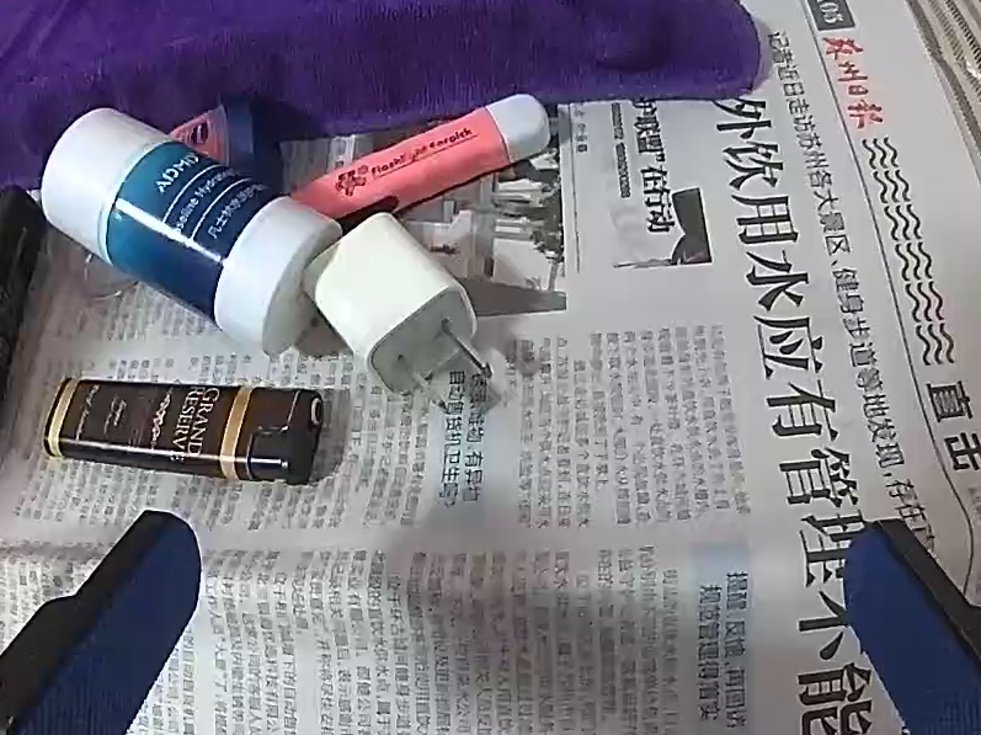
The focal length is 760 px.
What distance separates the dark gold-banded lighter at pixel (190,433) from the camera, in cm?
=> 16.3 centimeters
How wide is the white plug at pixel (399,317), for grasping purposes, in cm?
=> 2.7 centimeters
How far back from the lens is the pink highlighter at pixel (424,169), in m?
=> 0.195 meters
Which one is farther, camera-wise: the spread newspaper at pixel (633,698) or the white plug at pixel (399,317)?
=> the white plug
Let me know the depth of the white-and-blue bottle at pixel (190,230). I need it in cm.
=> 15.8 centimeters
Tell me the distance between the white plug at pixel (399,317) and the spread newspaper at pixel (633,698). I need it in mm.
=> 91 millimeters
